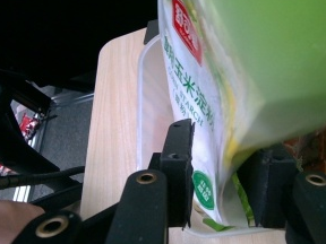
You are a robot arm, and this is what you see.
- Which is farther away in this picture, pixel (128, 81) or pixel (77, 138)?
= pixel (77, 138)
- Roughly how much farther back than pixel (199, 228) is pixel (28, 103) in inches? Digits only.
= 41.1
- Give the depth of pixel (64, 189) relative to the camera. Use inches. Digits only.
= 21.1
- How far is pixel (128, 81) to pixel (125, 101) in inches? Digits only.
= 1.1
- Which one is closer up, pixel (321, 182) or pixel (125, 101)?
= pixel (321, 182)
